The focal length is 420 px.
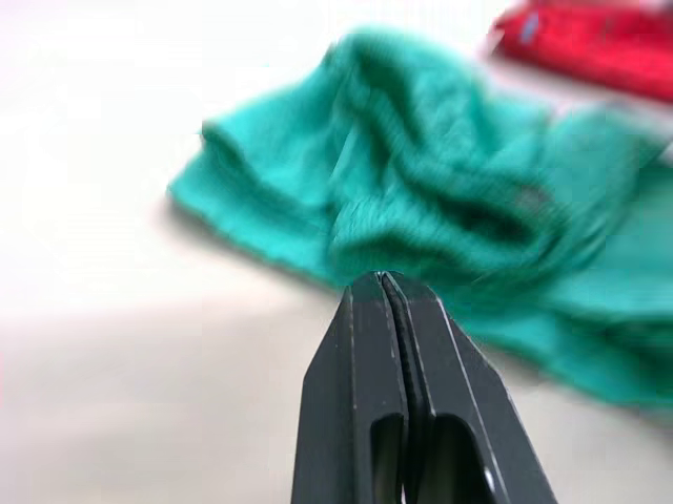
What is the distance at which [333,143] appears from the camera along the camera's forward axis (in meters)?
0.17

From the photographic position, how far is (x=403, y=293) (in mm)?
77

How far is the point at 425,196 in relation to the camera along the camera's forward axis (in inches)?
5.83

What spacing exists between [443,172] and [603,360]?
0.09 m

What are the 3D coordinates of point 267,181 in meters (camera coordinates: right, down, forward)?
(-0.025, -0.025, 0.150)

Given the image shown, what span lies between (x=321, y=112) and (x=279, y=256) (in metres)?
0.07

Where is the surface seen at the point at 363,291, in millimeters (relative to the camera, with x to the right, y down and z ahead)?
(5, 7, 76)

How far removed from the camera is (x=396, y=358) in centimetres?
6.3

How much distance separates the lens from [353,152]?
0.16m

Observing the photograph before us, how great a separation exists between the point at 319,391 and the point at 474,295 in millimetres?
94

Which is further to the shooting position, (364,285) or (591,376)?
(591,376)

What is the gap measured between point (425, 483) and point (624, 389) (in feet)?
0.39

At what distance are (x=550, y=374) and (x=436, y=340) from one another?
94 mm

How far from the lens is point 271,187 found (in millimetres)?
150

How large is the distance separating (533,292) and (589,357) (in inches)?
1.13

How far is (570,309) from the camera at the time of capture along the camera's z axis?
0.469 feet

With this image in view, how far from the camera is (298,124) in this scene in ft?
0.55

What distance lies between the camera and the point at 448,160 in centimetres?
14.6

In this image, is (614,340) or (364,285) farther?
(614,340)

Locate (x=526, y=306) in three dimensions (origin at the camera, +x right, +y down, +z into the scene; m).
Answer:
(0.066, 0.019, 0.144)

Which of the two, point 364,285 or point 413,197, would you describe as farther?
point 413,197
